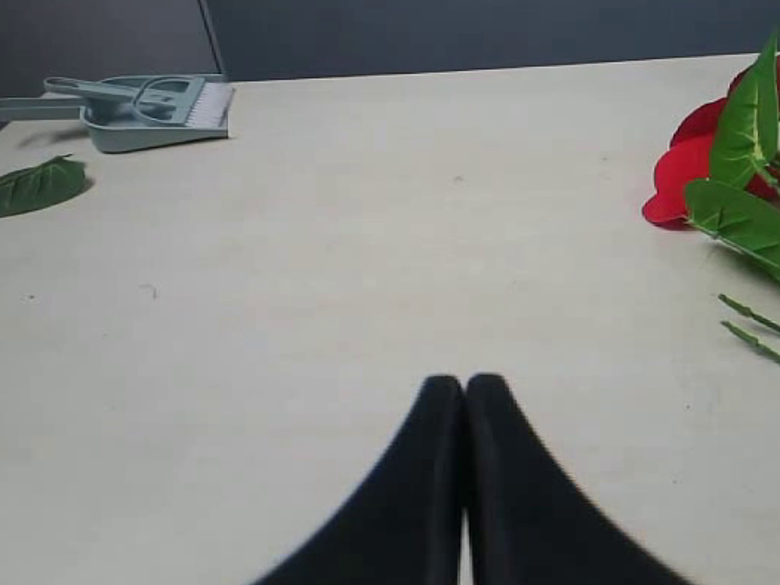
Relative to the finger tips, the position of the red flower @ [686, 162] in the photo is higher.
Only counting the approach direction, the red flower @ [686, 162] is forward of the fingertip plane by 32.6 centimeters.
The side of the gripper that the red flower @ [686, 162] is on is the right.
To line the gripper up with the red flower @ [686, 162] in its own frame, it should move 13.7 centimeters to the right and 4.0 centimeters down.
